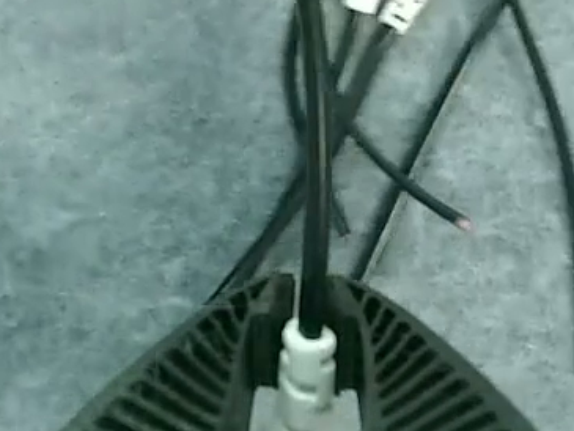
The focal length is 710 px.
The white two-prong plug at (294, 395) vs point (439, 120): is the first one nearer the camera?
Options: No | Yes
Yes
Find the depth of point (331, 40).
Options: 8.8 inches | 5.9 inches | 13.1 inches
8.8 inches
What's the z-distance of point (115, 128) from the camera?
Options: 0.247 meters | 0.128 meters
0.247 meters
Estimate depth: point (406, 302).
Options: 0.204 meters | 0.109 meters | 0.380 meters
0.204 meters
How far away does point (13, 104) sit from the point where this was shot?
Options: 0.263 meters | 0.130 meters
0.263 meters
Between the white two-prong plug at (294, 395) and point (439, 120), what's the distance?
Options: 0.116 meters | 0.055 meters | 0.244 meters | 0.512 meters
0.116 meters
